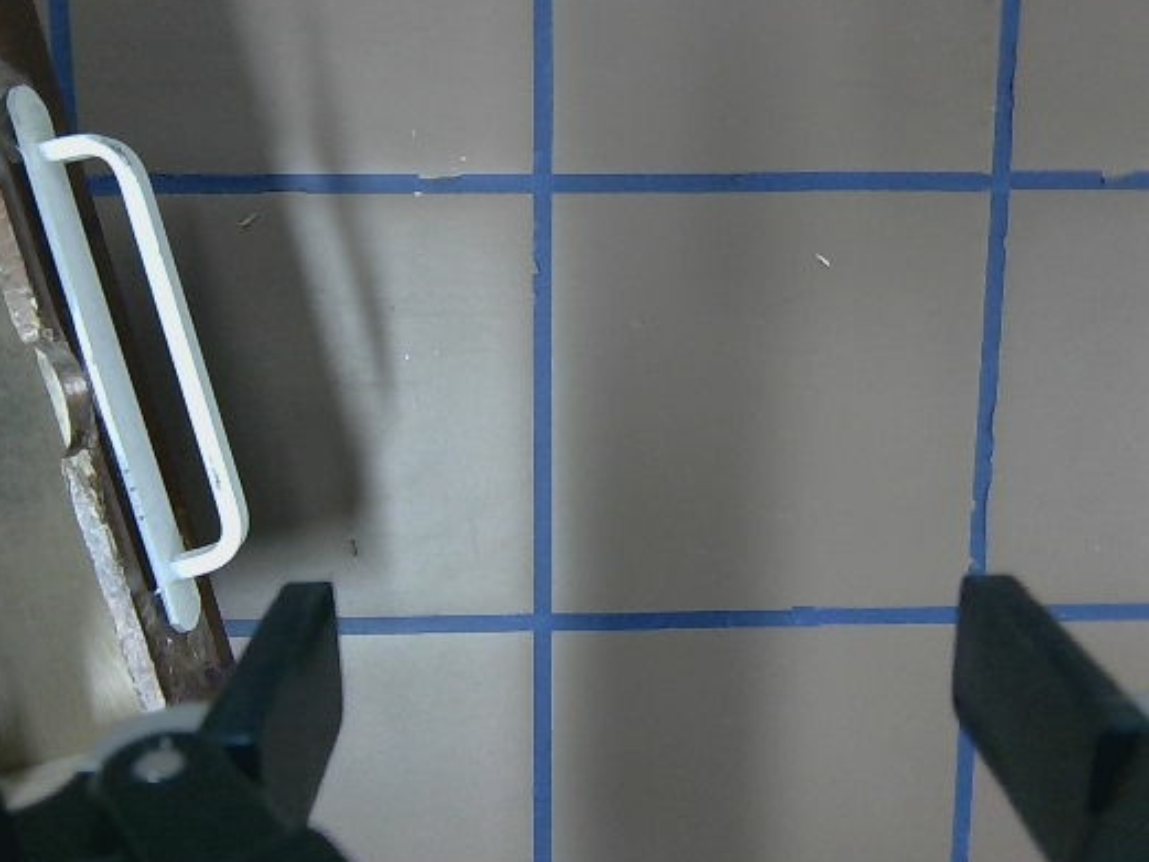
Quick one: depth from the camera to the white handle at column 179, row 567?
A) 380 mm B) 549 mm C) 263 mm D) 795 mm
A) 380 mm
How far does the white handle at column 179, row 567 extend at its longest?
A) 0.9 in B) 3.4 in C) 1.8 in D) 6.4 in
D) 6.4 in
